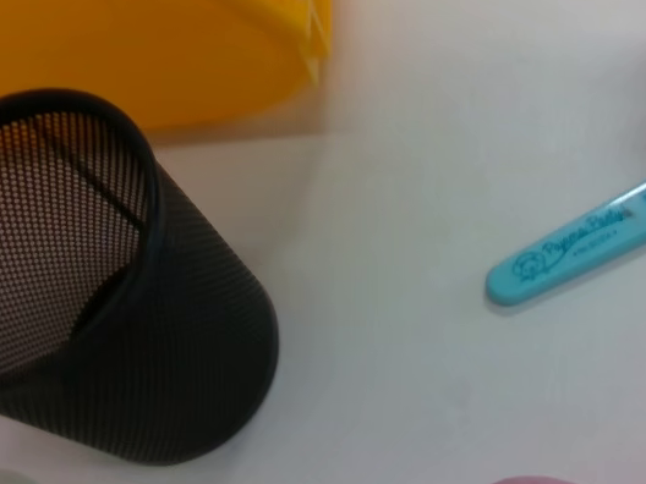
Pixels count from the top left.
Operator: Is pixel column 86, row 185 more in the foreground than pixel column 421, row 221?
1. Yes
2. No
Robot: 1. Yes
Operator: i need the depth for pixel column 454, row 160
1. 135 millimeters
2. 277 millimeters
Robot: 2. 277 millimeters
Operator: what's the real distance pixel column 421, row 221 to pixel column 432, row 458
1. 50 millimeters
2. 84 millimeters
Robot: 2. 84 millimeters
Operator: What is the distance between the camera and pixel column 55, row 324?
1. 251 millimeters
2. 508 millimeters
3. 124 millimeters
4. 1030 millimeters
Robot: 1. 251 millimeters
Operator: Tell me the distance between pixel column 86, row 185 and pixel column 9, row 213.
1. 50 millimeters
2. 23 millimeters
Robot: 2. 23 millimeters
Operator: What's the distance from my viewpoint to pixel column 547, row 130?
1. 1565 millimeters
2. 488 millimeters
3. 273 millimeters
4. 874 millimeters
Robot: 3. 273 millimeters
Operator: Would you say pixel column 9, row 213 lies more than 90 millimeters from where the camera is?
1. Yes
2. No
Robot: 1. Yes
